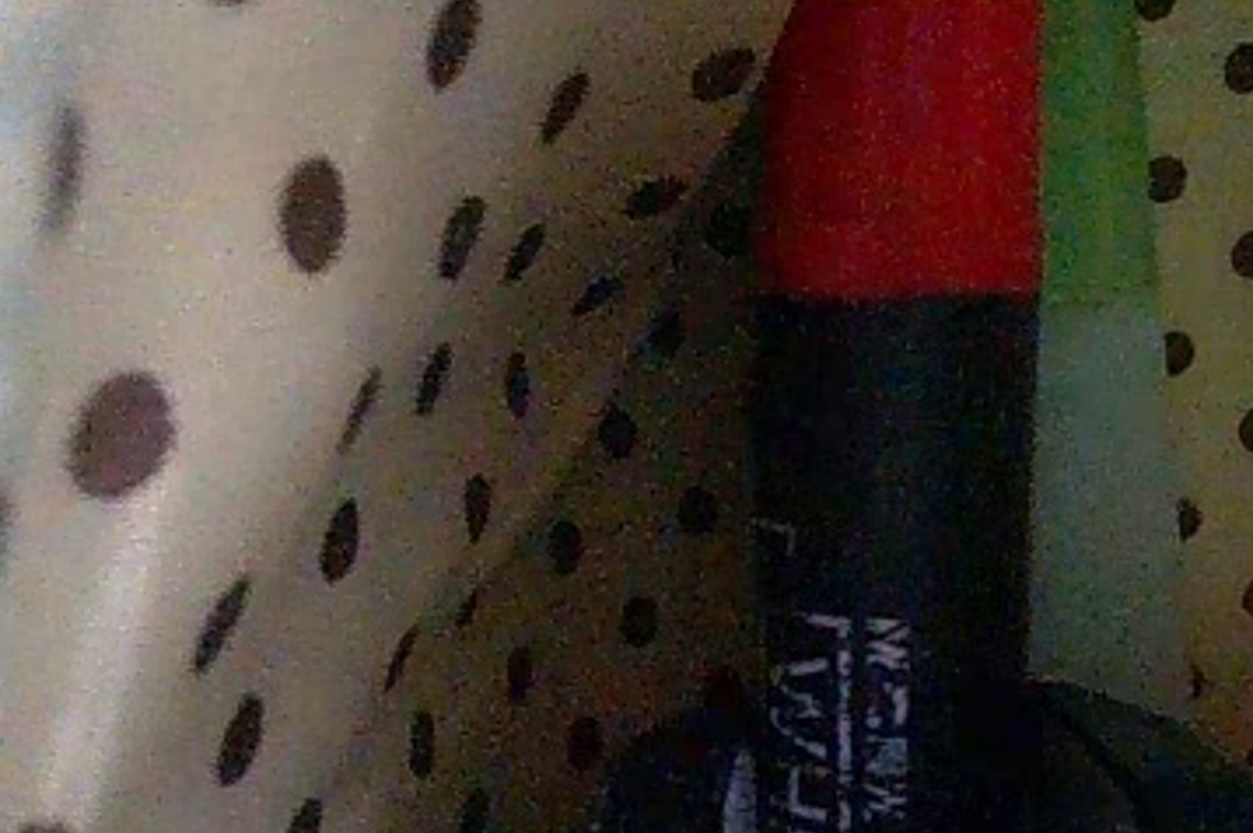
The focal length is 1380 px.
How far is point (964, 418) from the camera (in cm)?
8.9
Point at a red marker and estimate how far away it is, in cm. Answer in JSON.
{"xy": [904, 78], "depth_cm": 8.6}
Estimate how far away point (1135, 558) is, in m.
0.112
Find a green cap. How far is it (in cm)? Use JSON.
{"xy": [1100, 246], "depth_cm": 10.9}
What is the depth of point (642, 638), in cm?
11.5
